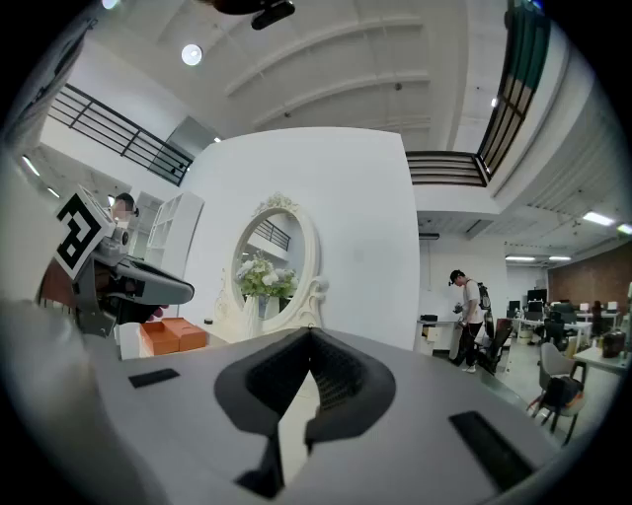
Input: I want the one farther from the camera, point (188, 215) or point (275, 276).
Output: Point (188, 215)
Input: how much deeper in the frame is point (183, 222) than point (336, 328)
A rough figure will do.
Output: 680 mm
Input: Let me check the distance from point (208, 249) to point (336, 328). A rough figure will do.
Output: 1168 mm
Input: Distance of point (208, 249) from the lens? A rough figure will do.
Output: 1112 mm
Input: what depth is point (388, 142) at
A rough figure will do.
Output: 655 mm
